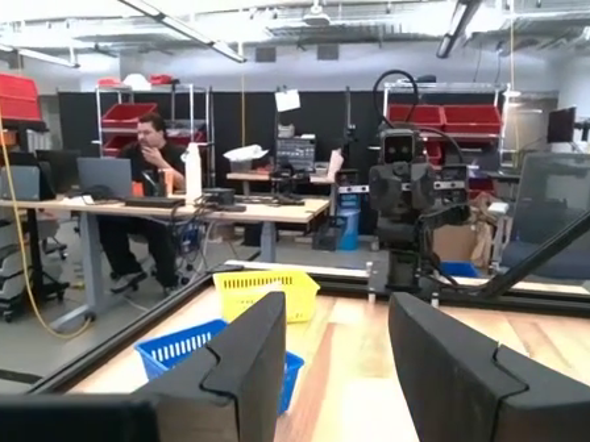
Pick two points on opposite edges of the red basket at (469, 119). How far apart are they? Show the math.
Actual span ≈ 50.9 cm
Edge pixels: (443, 119), (501, 119)
Span in pixels = 501 - 443 = 58 px
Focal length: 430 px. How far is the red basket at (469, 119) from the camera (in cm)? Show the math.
Distance = focal length * actual span / span in pixels = 430 * 50.9 / 58 = 377.4 cm
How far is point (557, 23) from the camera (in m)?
4.452
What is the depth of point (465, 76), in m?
4.869
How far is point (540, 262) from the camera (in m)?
0.695
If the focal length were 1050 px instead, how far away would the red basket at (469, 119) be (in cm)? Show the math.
Distance = focal length * actual span / span in pixels = 1050 * 50.9 / 58 = 921.5 cm
